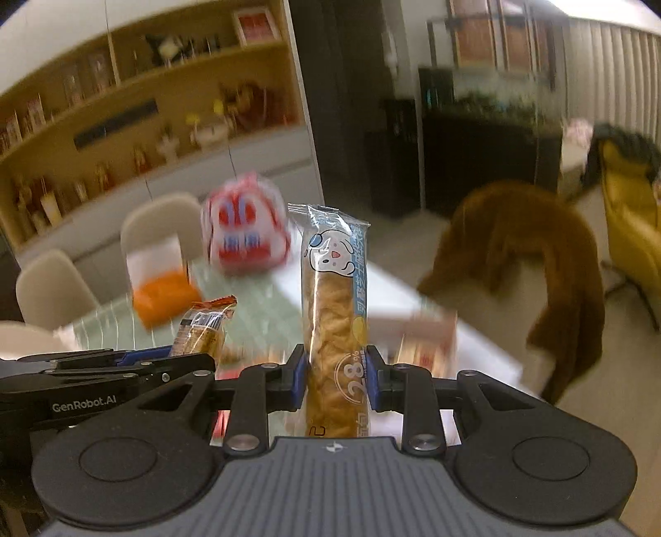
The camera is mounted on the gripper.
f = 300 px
<question>Where along the depth axis is the orange tissue box, counting from the camera? Round it. Use a full sentence.</question>
<answer>The depth at the orange tissue box is 23 in.</answer>
<question>Pick the farther one: the spot at pixel [90, 130] or the spot at pixel [214, 390]. Use a full sentence.</question>
<answer>When the spot at pixel [90, 130] and the spot at pixel [214, 390] are compared by camera distance, the farther is the spot at pixel [90, 130].</answer>
<question>Find the brown furry throw and give the pixel.</question>
<answer>[533, 248]</answer>
<question>For this image, is the red-and-white cartoon bag less than 13 in away from the camera? (yes/no)</question>
<answer>No.</answer>
<question>What's the 3D distance the spot at pixel [320, 48] to the spot at pixel [480, 177]? Round it. Use a full sentence.</question>
<answer>The distance from the spot at pixel [320, 48] to the spot at pixel [480, 177] is 81 in.</answer>
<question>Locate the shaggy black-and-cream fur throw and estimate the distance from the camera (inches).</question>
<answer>I can't spot any shaggy black-and-cream fur throw.</answer>
